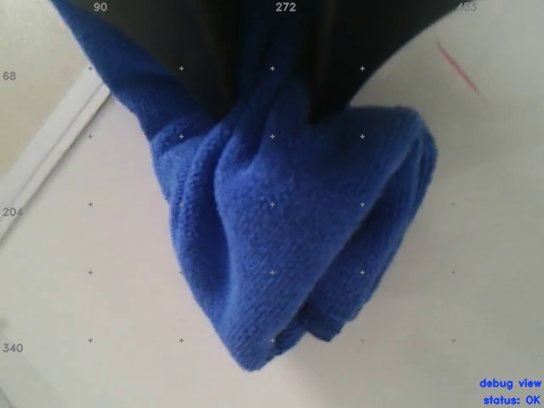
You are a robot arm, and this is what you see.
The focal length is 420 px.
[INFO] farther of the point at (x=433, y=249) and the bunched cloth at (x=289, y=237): the point at (x=433, y=249)
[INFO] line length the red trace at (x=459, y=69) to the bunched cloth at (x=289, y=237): 0.078 m
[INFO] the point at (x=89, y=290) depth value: 0.142 m
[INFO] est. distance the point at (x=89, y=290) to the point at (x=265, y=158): 0.089 m
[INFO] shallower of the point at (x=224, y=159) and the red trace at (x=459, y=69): the point at (x=224, y=159)
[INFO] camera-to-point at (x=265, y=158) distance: 0.088 m
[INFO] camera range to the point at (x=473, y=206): 0.118 m
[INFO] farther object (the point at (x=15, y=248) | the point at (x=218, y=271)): the point at (x=15, y=248)
